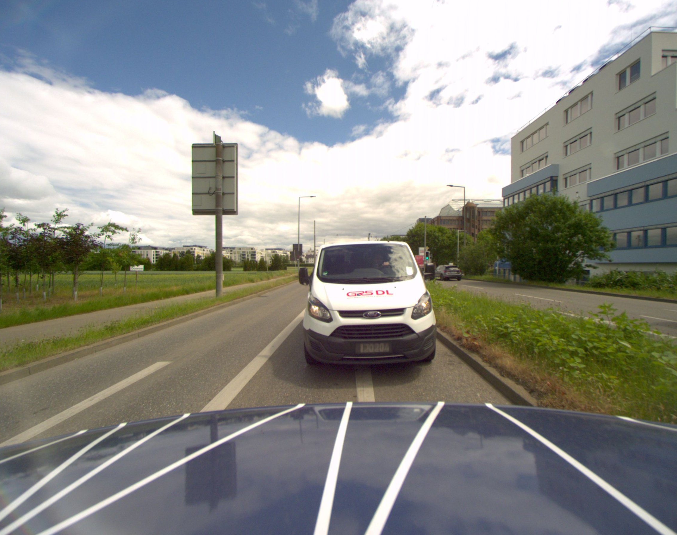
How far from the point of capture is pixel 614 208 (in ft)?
76.9

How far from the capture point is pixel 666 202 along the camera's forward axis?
19.4 meters

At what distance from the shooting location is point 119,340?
6.04 metres

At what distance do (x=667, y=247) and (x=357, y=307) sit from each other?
29175mm

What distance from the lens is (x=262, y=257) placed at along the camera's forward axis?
235ft

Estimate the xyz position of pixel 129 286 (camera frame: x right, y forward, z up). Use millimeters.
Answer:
(-18870, 25398, -1767)

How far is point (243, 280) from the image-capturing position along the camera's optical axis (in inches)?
1329

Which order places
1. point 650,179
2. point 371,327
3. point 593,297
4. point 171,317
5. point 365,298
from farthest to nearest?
point 650,179 → point 593,297 → point 171,317 → point 365,298 → point 371,327

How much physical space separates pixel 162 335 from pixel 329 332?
5.64 metres

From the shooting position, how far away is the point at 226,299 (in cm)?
1203

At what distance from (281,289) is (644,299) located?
17900 mm

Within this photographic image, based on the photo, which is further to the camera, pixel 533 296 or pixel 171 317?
pixel 533 296

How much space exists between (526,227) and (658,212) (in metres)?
13.5

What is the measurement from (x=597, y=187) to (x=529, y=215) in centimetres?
1468

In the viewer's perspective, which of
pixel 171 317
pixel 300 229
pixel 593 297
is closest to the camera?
pixel 171 317

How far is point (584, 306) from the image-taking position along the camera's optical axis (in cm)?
958

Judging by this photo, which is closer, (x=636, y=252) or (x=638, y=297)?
(x=638, y=297)

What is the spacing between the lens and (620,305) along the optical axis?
965 cm

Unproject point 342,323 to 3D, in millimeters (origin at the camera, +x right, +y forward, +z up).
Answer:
(55, 3369, -695)

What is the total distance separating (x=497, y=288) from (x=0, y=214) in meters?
34.8

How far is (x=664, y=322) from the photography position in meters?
6.79

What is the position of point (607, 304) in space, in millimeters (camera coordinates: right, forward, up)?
(10288, 9913, -1409)

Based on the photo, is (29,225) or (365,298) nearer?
(365,298)
